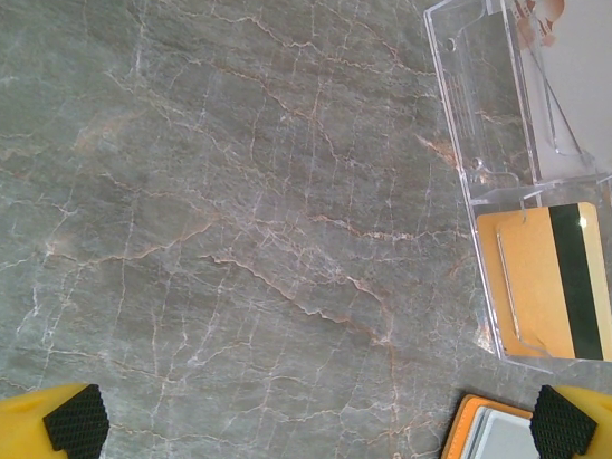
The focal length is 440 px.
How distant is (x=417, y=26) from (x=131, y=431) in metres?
0.223

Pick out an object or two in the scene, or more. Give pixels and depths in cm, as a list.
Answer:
- tan credit card [546,280]: 22.2 cm

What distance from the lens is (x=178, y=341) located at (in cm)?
17.8

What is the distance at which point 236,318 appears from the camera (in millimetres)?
188

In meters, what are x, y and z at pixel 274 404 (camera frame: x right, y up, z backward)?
(-0.014, -0.080, -0.198)

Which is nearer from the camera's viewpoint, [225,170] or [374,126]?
[225,170]

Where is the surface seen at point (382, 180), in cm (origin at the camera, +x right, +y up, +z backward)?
(3.7, 2.4, -21.3)

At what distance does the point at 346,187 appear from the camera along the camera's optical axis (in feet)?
0.674

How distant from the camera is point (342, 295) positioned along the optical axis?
208 mm

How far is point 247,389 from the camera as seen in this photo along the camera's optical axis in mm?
192

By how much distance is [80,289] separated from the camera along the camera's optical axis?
0.163 meters

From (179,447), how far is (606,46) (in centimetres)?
24.8

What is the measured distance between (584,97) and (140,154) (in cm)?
19.3

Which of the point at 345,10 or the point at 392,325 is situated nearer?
the point at 345,10

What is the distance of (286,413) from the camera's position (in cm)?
20.0

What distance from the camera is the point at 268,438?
197 mm

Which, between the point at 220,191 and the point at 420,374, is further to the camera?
the point at 420,374

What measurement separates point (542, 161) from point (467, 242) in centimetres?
5.5
